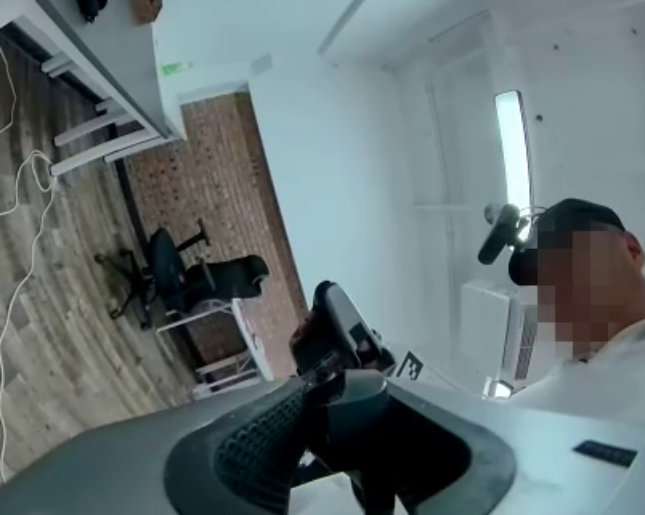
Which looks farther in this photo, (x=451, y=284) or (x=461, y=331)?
(x=451, y=284)

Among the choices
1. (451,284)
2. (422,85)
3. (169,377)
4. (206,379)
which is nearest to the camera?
(169,377)

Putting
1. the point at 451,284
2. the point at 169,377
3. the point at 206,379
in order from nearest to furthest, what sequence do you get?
the point at 169,377
the point at 206,379
the point at 451,284

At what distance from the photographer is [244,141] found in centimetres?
213.6

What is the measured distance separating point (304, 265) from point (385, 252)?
95.3 cm

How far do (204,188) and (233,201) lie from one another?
0.297m

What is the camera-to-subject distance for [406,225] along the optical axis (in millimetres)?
2707

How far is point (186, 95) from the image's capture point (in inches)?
70.06

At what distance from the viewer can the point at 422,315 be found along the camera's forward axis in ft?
10.206

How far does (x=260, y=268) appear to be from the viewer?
1.906 meters

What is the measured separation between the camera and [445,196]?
228.7cm

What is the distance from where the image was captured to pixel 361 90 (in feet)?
7.190

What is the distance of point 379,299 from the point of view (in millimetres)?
2815

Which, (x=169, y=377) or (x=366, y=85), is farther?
(x=366, y=85)

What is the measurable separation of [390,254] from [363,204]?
67.5 cm

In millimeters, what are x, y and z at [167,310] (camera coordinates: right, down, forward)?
(-1431, 481, 2006)

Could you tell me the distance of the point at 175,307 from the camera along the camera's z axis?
1.652 meters

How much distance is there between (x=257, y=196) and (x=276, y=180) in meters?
0.274

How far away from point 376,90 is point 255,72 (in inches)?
48.42

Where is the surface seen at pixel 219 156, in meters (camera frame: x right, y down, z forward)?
(-0.972, -0.950, 2.098)

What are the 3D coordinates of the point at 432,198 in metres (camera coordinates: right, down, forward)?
(1.184, -0.650, 2.441)

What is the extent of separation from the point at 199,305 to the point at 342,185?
1.726 meters

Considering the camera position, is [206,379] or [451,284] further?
[451,284]
